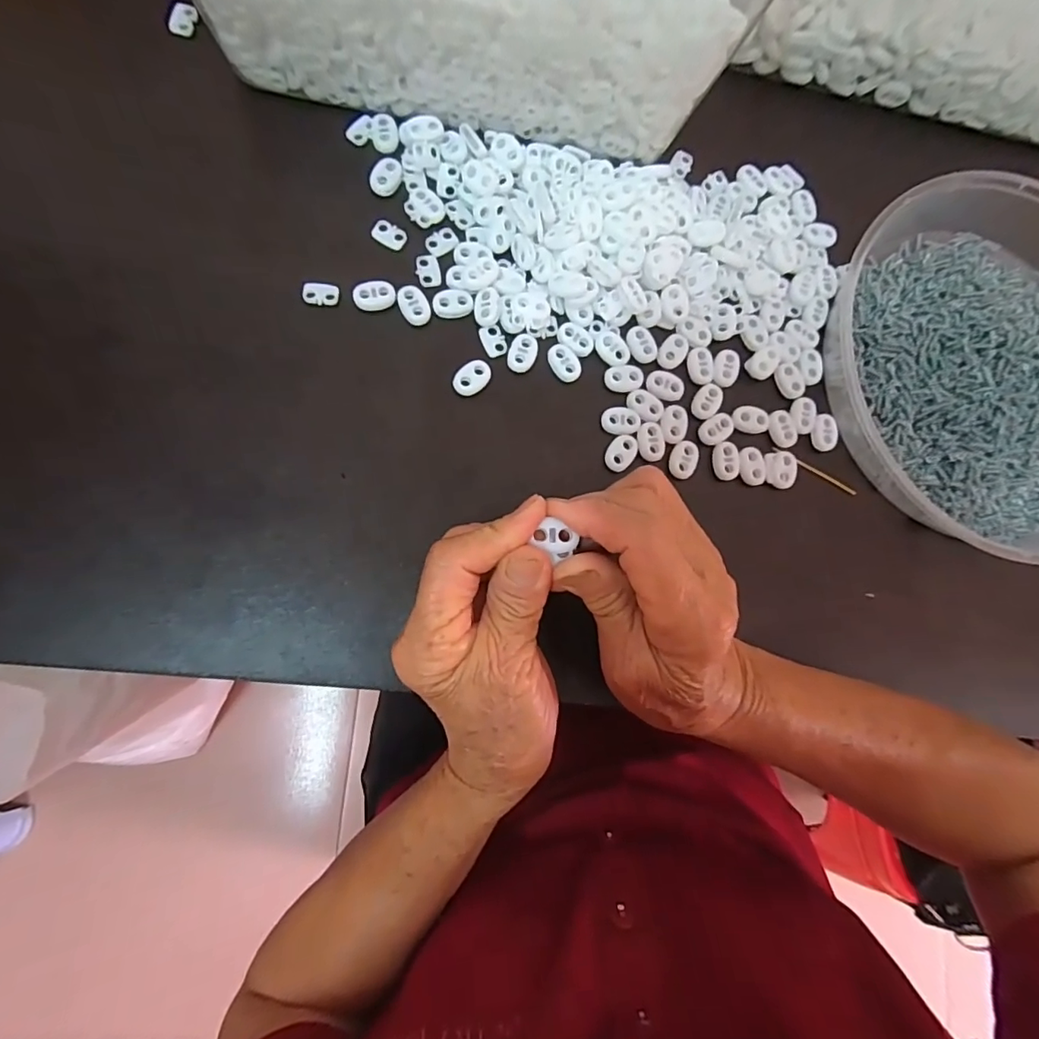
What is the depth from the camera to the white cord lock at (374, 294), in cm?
28.7
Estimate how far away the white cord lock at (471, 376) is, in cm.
29.0
